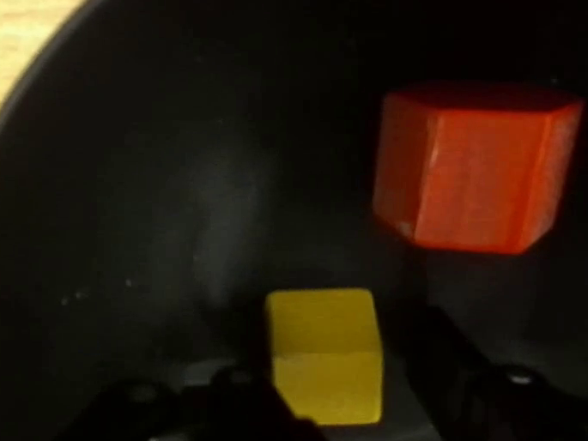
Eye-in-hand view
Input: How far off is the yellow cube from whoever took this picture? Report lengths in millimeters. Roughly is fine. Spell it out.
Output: One hundred forty millimetres.
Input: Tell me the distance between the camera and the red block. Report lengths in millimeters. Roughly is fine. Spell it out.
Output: One hundred twenty millimetres.
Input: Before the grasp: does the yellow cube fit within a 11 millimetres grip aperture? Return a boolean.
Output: False
